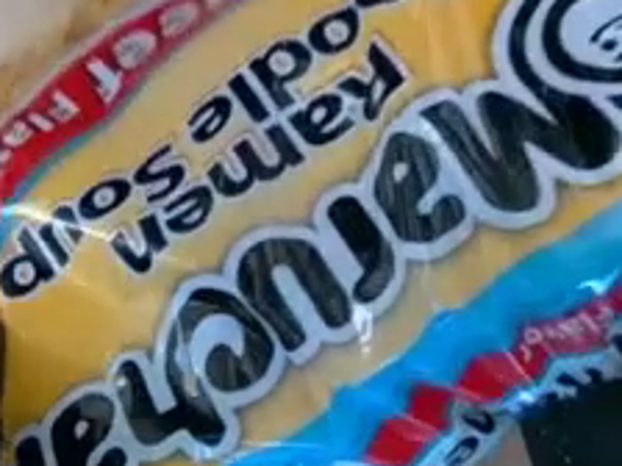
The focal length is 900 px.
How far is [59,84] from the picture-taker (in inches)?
4.40

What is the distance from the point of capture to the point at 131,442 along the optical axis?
0.300 ft

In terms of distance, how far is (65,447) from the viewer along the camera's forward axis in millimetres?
94

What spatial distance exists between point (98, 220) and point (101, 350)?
1.5 centimetres

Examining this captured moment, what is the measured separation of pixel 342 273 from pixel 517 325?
1.7 centimetres

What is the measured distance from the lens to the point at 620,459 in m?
0.095

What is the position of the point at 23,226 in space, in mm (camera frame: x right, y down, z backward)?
(-34, -1, -103)

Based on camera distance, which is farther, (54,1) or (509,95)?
(54,1)

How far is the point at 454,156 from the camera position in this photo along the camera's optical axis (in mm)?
90

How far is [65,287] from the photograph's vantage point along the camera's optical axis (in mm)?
98

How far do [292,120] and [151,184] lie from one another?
17 mm

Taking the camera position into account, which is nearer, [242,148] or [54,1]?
[242,148]

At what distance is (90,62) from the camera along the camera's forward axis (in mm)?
111

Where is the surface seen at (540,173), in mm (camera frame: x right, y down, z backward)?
(21, -6, -87)

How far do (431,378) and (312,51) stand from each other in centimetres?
3.7

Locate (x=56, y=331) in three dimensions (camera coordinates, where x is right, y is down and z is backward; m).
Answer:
(-0.028, 0.011, -0.097)

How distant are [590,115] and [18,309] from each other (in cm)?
6.3

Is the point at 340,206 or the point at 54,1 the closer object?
the point at 340,206

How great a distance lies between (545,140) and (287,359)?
0.105 ft

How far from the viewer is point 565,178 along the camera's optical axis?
0.086 metres

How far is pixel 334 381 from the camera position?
87mm
